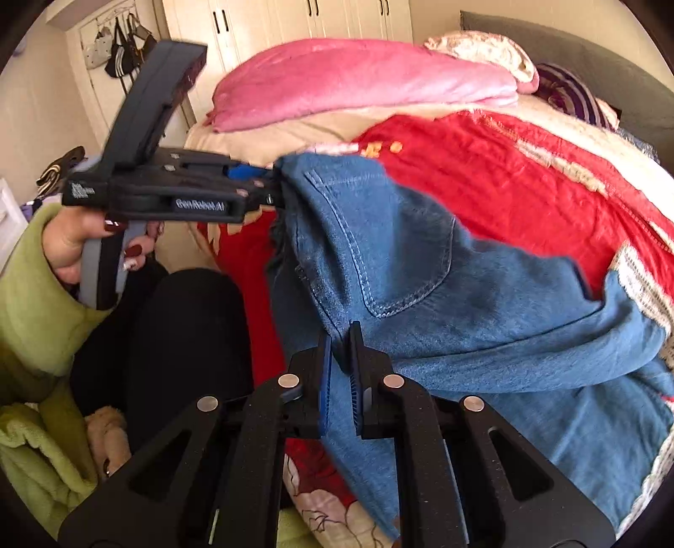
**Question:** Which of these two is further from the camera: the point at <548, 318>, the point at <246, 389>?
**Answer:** the point at <246, 389>

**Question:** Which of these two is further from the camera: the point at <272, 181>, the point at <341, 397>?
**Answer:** the point at <272, 181>

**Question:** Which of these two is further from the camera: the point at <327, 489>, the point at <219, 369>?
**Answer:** the point at <219, 369>

